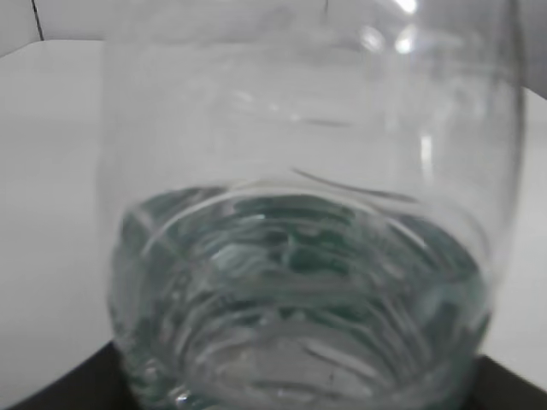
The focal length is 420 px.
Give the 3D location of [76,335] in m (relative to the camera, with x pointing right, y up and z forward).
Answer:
(-0.083, -0.061, 0.180)

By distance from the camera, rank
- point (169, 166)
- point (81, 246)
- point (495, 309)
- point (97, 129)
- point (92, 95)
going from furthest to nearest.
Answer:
point (92, 95) → point (97, 129) → point (169, 166) → point (81, 246) → point (495, 309)

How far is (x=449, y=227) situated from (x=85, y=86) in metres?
0.372

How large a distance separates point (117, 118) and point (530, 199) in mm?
319

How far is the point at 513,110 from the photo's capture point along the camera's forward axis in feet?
1.348

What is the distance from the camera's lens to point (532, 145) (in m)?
0.350

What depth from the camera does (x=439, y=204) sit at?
270 mm

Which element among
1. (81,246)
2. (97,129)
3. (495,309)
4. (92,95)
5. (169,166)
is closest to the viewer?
(495,309)

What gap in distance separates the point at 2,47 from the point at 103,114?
244 mm

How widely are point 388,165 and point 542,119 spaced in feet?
0.645

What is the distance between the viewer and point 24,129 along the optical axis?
13.60 inches

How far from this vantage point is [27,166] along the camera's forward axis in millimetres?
295

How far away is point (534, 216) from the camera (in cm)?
26.4

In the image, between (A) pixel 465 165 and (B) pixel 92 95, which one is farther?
(B) pixel 92 95

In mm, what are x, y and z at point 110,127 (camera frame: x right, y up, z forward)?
(-135, 52, 350)

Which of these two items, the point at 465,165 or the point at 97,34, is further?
the point at 97,34

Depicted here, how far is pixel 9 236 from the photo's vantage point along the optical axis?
23.3 centimetres

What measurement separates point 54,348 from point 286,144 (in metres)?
0.210

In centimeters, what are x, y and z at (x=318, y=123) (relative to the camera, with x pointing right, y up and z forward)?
(3.9, 5.9, 36.4)

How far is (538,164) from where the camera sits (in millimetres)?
323

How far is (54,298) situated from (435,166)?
25.9 cm

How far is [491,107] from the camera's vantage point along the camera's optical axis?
1.346 feet
